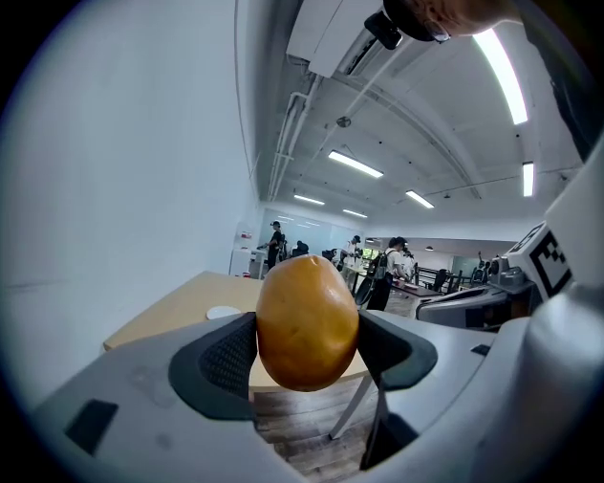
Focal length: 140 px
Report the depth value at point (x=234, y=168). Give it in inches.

53.4 inches

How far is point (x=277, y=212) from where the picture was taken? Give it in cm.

523.2 centimeters

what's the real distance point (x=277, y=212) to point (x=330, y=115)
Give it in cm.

364.9 centimeters

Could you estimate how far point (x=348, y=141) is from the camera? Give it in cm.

272.6 centimeters

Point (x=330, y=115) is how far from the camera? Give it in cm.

208.9 centimeters

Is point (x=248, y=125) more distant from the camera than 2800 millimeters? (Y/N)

N

